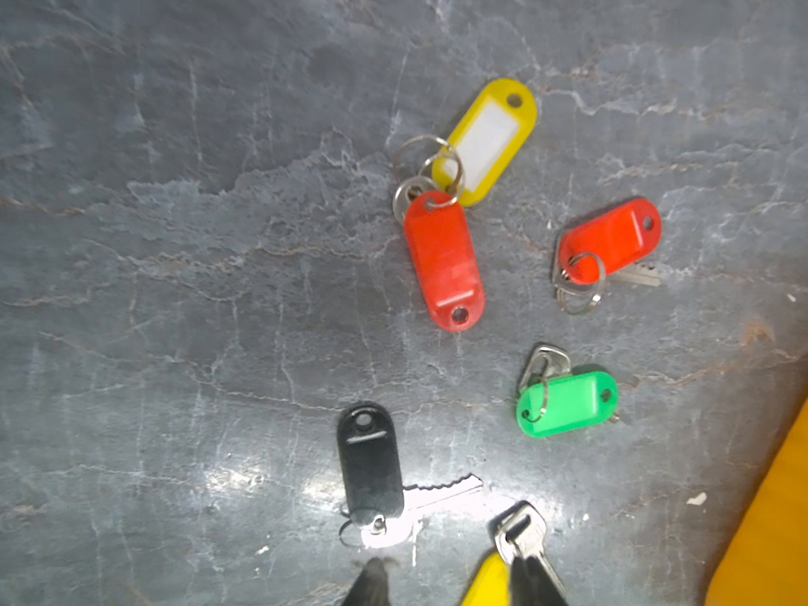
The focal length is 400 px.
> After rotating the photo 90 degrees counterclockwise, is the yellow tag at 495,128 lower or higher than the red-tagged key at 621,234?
lower
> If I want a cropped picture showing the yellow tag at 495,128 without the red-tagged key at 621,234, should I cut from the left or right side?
right
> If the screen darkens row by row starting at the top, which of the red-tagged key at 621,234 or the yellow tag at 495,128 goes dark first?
the yellow tag
